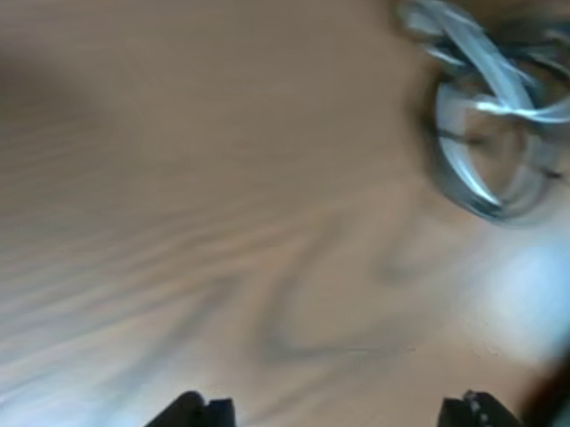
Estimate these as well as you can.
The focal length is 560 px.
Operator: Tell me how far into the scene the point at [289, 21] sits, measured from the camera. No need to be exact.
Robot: 34 cm
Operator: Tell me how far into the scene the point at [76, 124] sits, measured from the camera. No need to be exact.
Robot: 26 cm
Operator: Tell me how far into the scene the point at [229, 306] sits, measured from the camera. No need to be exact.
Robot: 29 cm
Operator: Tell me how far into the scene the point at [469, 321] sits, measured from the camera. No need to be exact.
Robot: 39 cm
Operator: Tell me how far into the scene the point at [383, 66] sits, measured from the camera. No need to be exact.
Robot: 38 cm
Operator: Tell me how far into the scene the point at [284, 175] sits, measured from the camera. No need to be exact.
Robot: 32 cm
